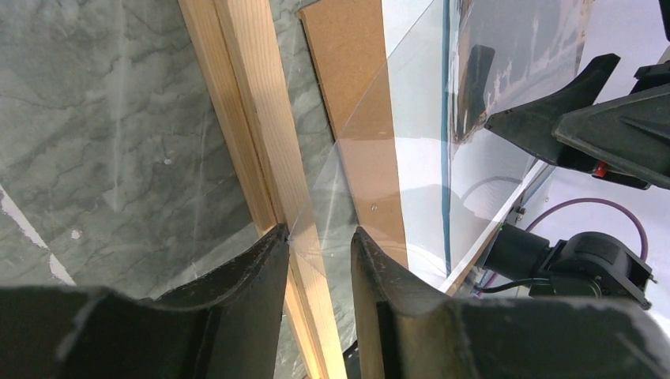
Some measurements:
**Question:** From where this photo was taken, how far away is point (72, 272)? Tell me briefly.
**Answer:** That's 11.1 cm.

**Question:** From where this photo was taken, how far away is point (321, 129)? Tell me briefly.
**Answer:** That's 17.0 cm.

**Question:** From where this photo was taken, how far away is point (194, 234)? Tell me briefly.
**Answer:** That's 13.9 cm.

